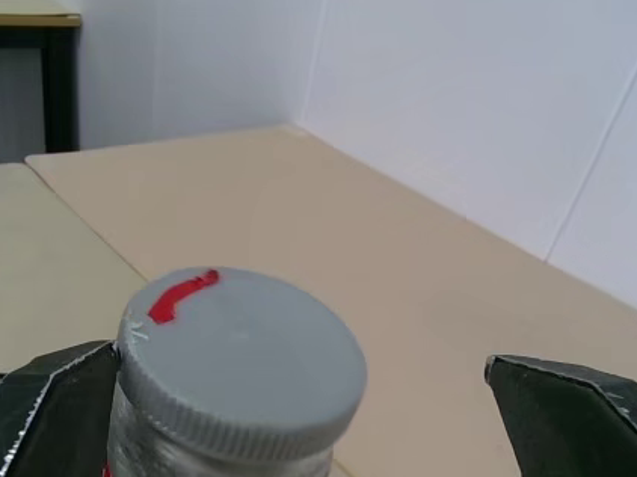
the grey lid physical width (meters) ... 0.041
